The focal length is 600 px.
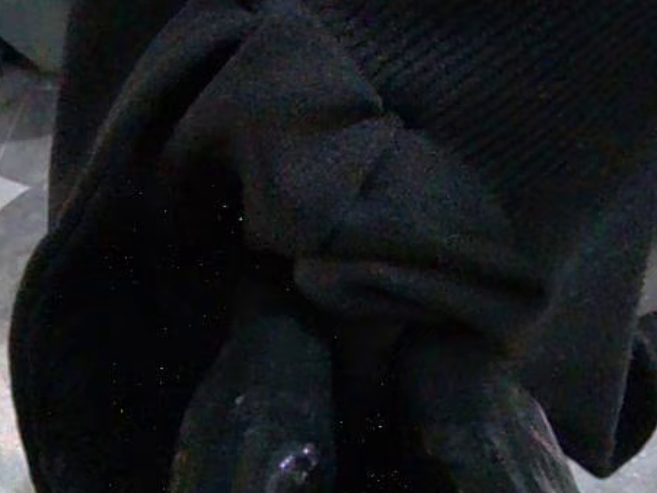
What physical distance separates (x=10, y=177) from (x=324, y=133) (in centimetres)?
117.9

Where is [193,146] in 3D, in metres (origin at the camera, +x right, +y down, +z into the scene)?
(-0.017, -0.013, 0.074)

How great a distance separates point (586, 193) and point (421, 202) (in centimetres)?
2.3

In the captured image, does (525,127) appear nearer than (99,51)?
Yes

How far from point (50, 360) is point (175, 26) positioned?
0.06m

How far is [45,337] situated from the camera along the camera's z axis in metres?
0.10

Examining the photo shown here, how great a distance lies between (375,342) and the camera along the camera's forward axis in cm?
6.6

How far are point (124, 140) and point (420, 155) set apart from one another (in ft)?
0.14

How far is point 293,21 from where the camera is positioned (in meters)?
0.07

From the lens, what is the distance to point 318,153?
6.4cm

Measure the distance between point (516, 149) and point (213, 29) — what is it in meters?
0.04

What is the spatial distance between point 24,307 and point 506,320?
7.5 cm

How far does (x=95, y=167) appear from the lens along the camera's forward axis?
8.4cm

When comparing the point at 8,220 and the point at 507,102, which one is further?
the point at 8,220

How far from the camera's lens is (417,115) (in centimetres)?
6.7

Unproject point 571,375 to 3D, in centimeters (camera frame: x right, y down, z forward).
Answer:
(3.9, 2.1, 9.7)

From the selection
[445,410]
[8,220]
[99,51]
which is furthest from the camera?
[8,220]

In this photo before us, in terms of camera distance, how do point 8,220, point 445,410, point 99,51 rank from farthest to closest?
point 8,220 > point 99,51 > point 445,410

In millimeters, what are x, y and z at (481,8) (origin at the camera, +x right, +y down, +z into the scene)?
(16, -26, 64)

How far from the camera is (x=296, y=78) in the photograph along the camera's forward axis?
0.07 meters

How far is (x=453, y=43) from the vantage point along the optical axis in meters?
0.07

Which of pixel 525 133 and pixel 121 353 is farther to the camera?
pixel 121 353

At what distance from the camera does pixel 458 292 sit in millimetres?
67
